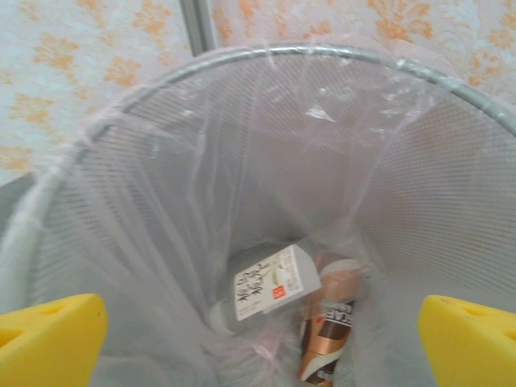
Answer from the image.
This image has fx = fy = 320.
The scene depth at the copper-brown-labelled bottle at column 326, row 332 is 12.6 in.
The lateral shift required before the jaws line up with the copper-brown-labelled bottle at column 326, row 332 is 2.6 in to the right.
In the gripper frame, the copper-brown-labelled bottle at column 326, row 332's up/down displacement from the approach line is 7.8 in down.
